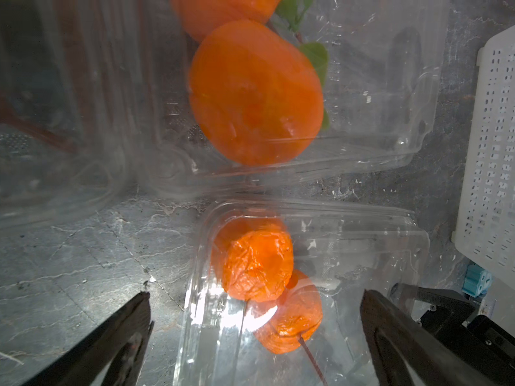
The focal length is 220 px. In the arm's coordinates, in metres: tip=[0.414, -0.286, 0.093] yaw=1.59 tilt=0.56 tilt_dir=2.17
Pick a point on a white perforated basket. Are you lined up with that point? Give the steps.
White perforated basket: pixel (510, 234)
Going straight down, the gripper lands at: (228, 266)
Error right in the picture ≈ 0.345 m
Error up in the picture ≈ -0.035 m (measured in the arm's xy plane; from this camera angle, the point appears above the landing spot)
Picture right, in the arm's axes = (cos(yaw), sin(yaw)) = (cos(1.59), sin(1.59)) = (-0.019, 1.000)
Picture up, in the arm's axes = (-sin(yaw), cos(yaw)) = (-1.000, -0.019)
Move = error right × picture right + error up × picture up = 0.345 × (-0.019, 1.000) + (-0.035) × (-1.000, -0.019) = (0.028, 0.346) m
Target = tip + move = (0.414, -0.286) + (0.028, 0.346) = (0.442, 0.060) m
Distance to move = √(0.028² + 0.346²) = 0.347 m
Lined up (within 0.02 m)? 0.347 ≥ 0.02, so no
